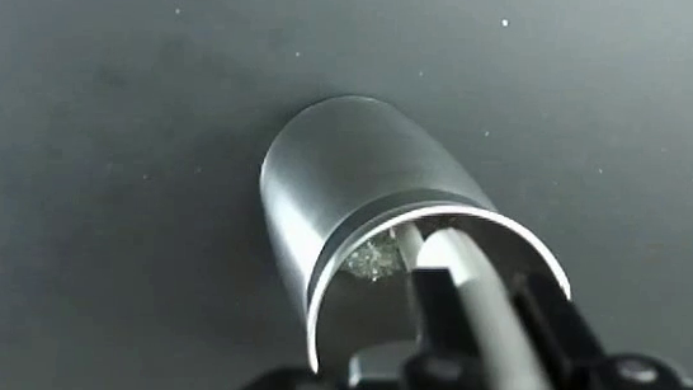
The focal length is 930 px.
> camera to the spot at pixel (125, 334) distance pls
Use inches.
Looks like 20.3 inches.
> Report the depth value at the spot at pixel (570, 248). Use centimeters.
The spot at pixel (570, 248) sits about 53.7 centimeters away.
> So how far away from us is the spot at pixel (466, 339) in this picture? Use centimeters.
The camera is 14.0 centimeters from the spot at pixel (466, 339).
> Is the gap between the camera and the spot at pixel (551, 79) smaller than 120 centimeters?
yes
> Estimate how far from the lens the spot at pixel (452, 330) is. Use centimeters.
Roughly 14.4 centimeters.
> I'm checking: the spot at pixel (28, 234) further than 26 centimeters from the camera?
yes
